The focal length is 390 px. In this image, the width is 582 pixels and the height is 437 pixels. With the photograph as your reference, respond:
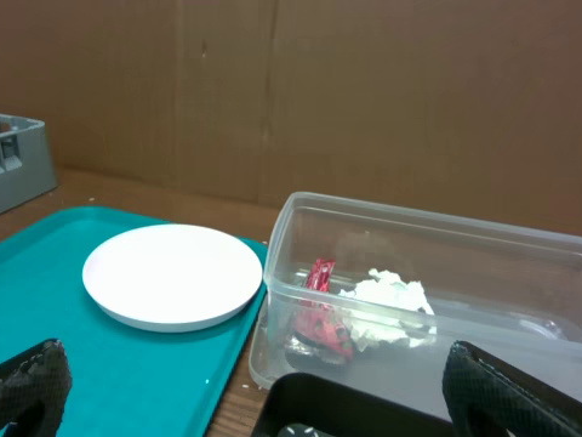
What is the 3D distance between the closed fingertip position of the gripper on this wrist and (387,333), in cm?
19.7

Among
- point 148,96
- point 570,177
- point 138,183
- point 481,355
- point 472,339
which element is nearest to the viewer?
point 481,355

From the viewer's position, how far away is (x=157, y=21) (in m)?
0.560

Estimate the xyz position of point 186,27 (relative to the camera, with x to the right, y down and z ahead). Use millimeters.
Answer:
(-152, -278, 556)

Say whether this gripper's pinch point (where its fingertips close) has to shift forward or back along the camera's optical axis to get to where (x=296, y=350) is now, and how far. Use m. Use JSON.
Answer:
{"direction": "forward", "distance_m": 0.198}

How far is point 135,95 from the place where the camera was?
2.013 feet

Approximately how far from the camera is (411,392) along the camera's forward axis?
11.47 inches

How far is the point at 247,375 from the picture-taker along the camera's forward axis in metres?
0.325

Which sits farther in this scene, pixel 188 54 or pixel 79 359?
pixel 188 54

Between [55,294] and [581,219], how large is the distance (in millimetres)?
663

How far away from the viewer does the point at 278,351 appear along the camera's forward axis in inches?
11.74

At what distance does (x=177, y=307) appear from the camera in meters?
0.373

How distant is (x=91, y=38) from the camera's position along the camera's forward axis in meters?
0.589

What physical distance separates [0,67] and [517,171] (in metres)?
0.847

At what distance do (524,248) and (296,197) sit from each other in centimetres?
23.6

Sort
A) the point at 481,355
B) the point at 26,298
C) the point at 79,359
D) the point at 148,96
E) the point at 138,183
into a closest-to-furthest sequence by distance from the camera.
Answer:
the point at 481,355 < the point at 79,359 < the point at 26,298 < the point at 148,96 < the point at 138,183

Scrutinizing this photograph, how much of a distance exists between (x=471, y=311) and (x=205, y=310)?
0.286 metres

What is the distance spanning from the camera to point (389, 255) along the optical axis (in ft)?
1.455

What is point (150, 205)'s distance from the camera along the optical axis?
0.590m

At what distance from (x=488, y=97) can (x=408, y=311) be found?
382 millimetres

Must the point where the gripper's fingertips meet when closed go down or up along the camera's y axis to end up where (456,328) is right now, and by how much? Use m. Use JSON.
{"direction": "down", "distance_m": 0.036}

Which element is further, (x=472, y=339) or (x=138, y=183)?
(x=138, y=183)

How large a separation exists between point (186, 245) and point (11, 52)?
502 millimetres

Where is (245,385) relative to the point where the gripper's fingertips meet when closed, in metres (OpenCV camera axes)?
(-0.028, 0.100, 0.221)

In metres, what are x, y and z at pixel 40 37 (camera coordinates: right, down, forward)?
(-0.412, -0.299, 0.606)

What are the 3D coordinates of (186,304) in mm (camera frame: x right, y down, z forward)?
(-104, 84, 381)

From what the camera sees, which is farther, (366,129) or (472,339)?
(366,129)
